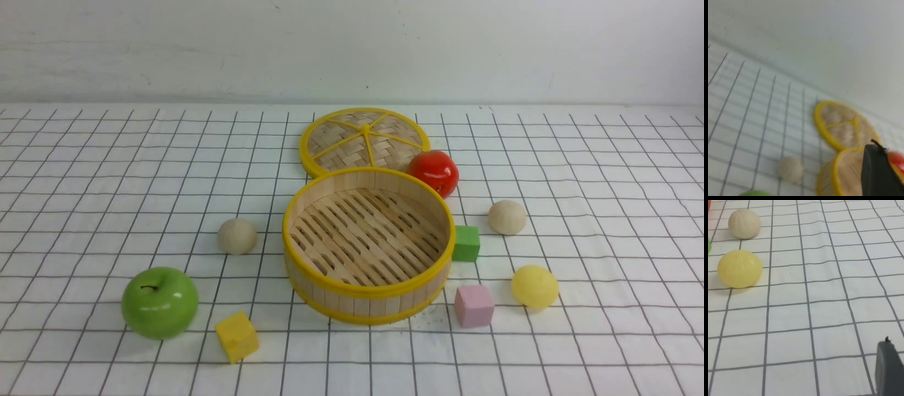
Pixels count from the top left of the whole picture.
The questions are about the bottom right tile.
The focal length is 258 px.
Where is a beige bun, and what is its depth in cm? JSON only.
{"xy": [744, 223], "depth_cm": 41.1}
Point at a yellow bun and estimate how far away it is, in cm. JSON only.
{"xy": [740, 269], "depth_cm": 31.6}
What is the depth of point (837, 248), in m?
0.399
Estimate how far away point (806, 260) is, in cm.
38.0
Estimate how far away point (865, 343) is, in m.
0.271
